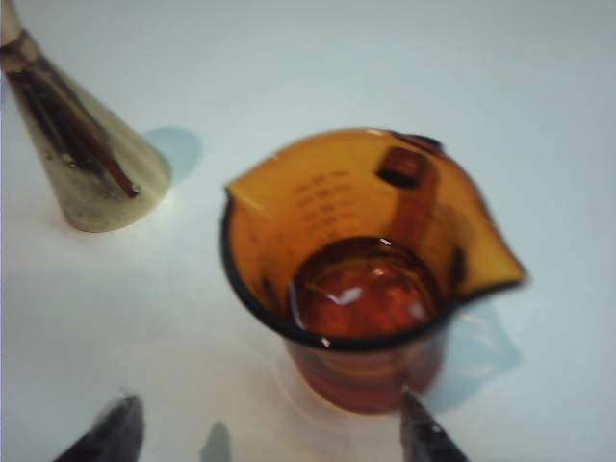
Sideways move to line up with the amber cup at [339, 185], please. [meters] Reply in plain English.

Measured left/right from the fingertips, the amber cup at [339, 185] sits 0.015 m to the right.

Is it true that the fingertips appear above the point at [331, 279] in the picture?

No.

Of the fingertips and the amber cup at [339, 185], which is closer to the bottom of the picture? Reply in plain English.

The fingertips are closer to the bottom edge than the amber cup at [339, 185].

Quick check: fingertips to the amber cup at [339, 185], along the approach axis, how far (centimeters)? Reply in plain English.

Measured along the approach axis, the fingertips are short of the amber cup at [339, 185] by 5.3 cm.

